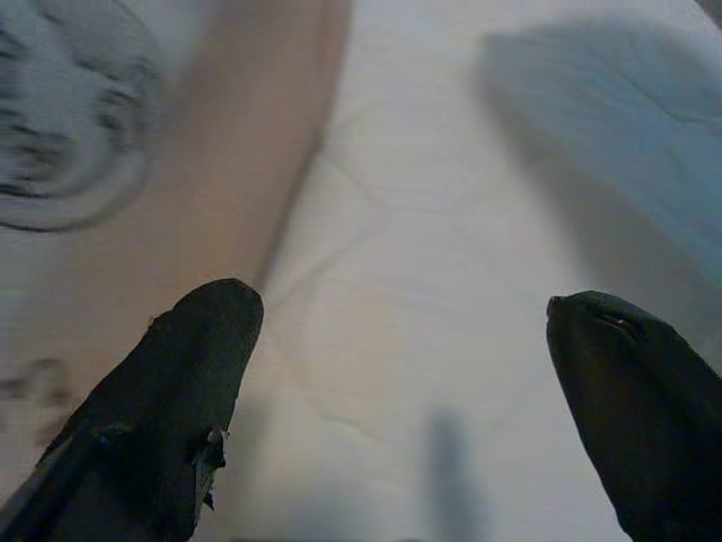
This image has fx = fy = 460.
Say the depth of the spot at (592, 42). In mm, please.
344
Say the depth of the spot at (612, 335). In mm, please.
79
Say the depth of the spot at (382, 86). In mm, please.
312
Say the depth of the spot at (426, 254). In mm, please.
233
Say the depth of the spot at (105, 49). In mm, please.
146
Say the depth of the spot at (386, 410). In mm, please.
188
Range to the spot at (287, 320) in mm?
210
